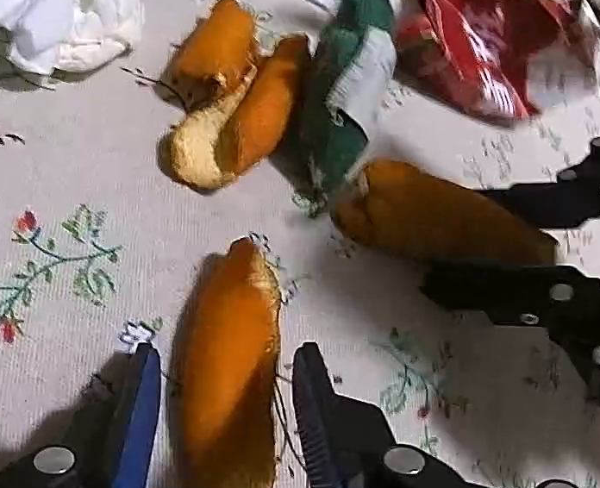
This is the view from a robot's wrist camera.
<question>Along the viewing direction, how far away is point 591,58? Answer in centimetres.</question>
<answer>About 23.6cm from the camera.</answer>
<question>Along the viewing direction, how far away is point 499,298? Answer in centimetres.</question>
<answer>About 16.1cm from the camera.</answer>
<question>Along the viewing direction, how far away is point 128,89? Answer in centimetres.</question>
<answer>About 15.9cm from the camera.</answer>
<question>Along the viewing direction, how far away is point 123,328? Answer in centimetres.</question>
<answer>About 12.5cm from the camera.</answer>
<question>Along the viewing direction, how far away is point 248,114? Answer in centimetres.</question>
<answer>About 15.7cm from the camera.</answer>
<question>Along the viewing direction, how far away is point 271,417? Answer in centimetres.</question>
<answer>About 12.7cm from the camera.</answer>
